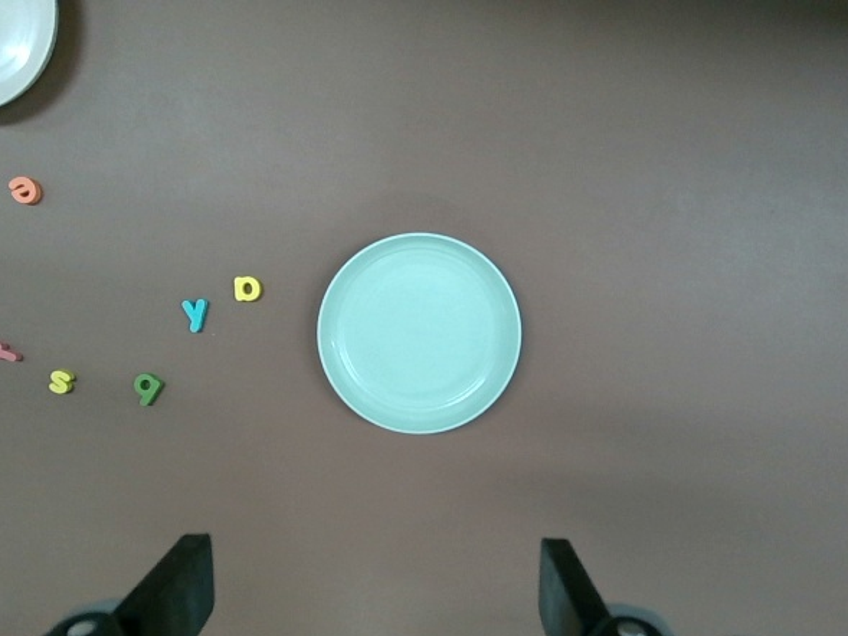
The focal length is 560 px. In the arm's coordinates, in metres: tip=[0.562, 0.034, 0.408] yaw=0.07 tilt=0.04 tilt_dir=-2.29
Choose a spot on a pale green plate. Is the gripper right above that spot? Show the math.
Pale green plate: pixel (418, 333)
Spot straight below the gripper: (414, 349)
Gap right in the image ≈ 0.004 m
Gap up in the image ≈ 0.017 m
Image right, in the arm's axes = (cos(yaw), sin(yaw)) = (cos(0.07), sin(0.07)) = (0.998, 0.070)
Image up, in the arm's axes = (-sin(yaw), cos(yaw)) = (-0.070, 0.998)
Move = gap right × image right + gap up × image up = 0.004 × (0.998, 0.070) + 0.017 × (-0.070, 0.998) = (0.003, 0.017) m
New position = tip + move = (0.562, 0.034) + (0.003, 0.017) = (0.565, 0.051) m
Distance to move = √(0.003² + 0.017²) = 0.017 m
Lined up (within 0.02 m)? 0.017 < 0.02, so yes
